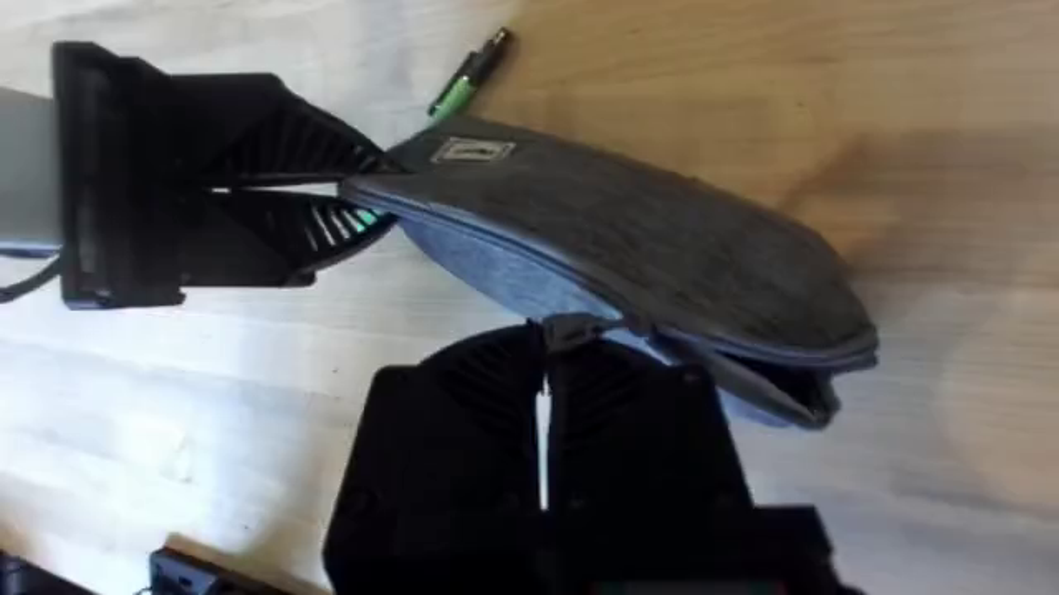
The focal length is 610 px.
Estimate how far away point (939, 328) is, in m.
0.25
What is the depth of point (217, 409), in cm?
45.9
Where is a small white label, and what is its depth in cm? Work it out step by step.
Pixel: (460, 149)
Endpoints: (439, 150), (512, 150)
Size in the image = 512 − 439 = 73 px
Actual size ≈ 3.3 cm
Depth = focal length × actual size ÷ size in the image = 610 × 3.3 ÷ 73 = 27.6 cm
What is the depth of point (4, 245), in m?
0.22
